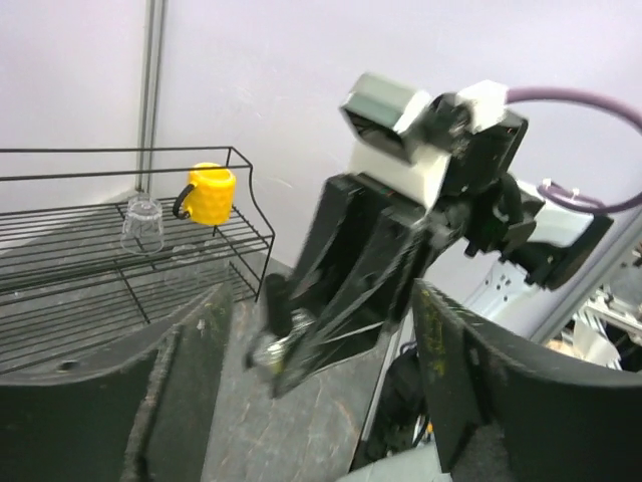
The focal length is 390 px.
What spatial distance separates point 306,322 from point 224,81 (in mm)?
761

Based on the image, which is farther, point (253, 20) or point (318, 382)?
point (253, 20)

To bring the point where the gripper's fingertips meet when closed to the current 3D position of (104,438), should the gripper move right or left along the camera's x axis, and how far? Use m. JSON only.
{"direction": "left", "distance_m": 0.035}

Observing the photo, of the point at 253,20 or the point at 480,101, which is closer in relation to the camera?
the point at 480,101

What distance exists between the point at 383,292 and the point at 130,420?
175mm

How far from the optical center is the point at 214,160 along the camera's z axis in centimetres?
93.3

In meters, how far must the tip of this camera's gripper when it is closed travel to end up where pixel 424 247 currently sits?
0.096

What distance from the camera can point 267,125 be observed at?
85.2cm

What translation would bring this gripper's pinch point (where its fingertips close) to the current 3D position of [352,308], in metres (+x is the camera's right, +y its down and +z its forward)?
(0.016, 0.018, 0.070)

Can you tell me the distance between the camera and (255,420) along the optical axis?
598 millimetres

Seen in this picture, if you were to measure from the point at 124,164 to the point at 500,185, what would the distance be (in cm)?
90.6

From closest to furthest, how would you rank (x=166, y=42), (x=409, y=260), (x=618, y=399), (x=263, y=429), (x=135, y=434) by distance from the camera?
(x=618, y=399)
(x=135, y=434)
(x=409, y=260)
(x=263, y=429)
(x=166, y=42)

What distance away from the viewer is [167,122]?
92.9 centimetres

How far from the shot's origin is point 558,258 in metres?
0.505

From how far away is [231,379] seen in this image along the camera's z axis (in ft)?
2.100

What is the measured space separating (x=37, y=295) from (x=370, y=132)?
67.9 cm

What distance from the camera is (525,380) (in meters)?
0.069

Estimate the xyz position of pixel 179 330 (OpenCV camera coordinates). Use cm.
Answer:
(-3.7, 2.2, 9.8)

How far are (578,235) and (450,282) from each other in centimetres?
39.5

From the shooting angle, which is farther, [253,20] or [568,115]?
[253,20]

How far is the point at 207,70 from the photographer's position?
33.21 inches

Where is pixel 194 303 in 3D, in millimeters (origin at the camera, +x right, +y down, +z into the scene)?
(-40, 19, 120)

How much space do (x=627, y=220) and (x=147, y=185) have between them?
3.493 ft

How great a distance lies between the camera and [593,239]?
486 mm

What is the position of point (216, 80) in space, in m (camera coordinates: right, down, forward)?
(-0.239, -0.350, 0.847)

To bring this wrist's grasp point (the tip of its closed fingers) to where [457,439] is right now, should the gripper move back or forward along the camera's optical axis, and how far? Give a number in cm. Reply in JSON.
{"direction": "back", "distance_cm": 4.6}

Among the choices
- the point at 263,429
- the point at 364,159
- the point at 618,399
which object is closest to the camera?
the point at 618,399
